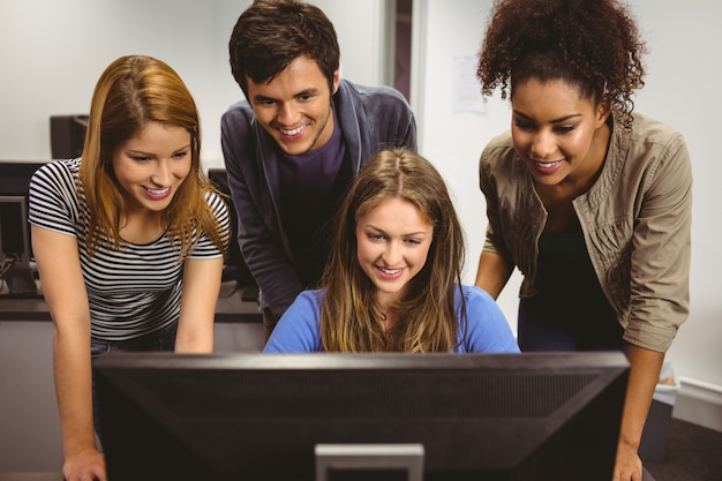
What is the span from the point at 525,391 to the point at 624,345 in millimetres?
951

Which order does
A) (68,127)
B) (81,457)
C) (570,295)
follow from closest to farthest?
(81,457) → (570,295) → (68,127)

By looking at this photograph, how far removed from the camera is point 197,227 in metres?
1.26

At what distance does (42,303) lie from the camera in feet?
6.59

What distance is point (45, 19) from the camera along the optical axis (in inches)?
153

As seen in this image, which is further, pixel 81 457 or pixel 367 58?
pixel 367 58

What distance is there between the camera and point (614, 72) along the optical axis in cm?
113

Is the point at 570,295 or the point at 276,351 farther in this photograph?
the point at 570,295

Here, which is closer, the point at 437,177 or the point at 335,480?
the point at 335,480

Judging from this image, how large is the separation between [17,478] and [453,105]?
2763mm

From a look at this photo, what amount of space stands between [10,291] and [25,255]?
0.12 m

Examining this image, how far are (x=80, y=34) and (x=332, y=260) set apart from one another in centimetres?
335

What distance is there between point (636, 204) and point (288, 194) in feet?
2.47

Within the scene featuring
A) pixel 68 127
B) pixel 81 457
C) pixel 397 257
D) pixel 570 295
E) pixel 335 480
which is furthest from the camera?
pixel 68 127

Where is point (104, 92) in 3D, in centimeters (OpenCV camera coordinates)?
(-44, -25, 113)

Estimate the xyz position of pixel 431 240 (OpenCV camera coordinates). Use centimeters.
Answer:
(14, 0, 128)

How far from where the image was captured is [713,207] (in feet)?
8.53

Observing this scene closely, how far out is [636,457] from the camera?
3.61ft

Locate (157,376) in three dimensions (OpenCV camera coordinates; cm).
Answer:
(-18, 12, 59)

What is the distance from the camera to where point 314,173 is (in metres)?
1.52

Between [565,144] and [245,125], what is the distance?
2.42 ft

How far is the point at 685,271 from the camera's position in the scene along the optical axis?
122 cm

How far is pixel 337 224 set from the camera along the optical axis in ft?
4.39
